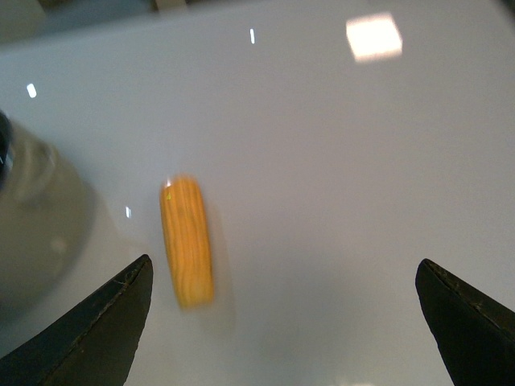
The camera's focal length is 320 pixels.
If you pan a magnifier downward starting at the photo's top edge, which of the lid or the corn does it pass over first? the lid
Would the centre of the photo get closer to the lid if the lid were nudged slightly rightward? yes
Reading the photo left to right like a line of English text, do you come to the lid before or after the photo's centre? before
